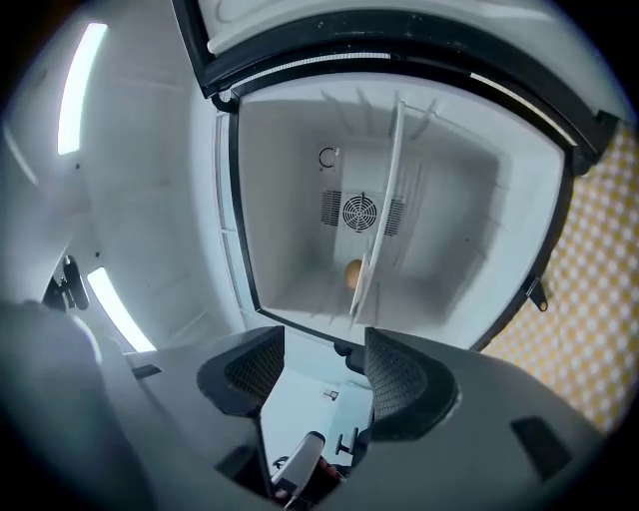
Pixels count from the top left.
<question>Please give distance of the spot at (273,150) from the spot at (242,303). I need it in centimetres.</question>
<answer>~203.2cm</answer>
<question>I'd like the distance from the camera to the egg. I need it in centimetres.</question>
<answer>~27.4cm</answer>
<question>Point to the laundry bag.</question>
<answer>not in this picture</answer>
<question>What distance separates the spot at (415,131) from the camera (centimetres)?</question>
<answer>~18.4cm</answer>
